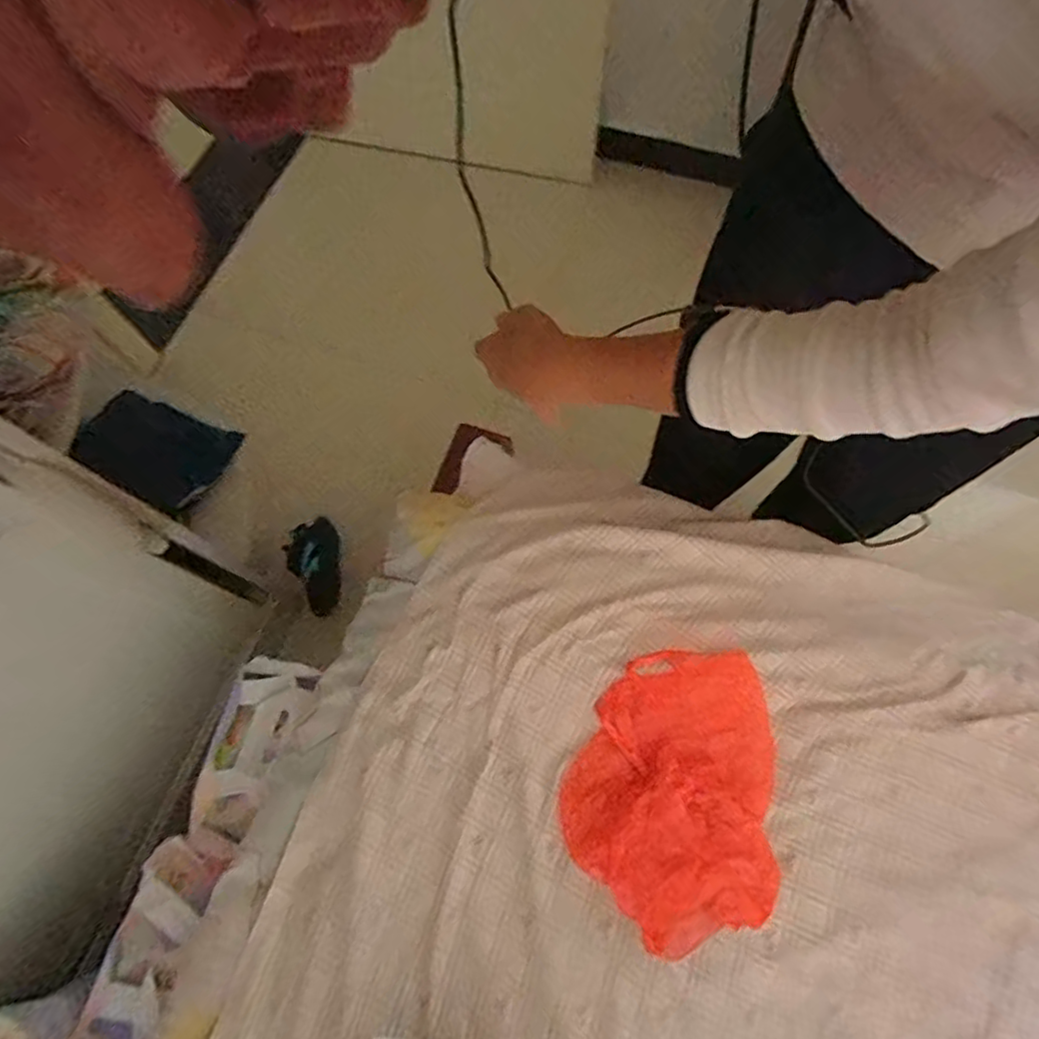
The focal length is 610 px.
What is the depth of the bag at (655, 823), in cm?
59.5
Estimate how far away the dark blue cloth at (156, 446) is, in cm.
121.1
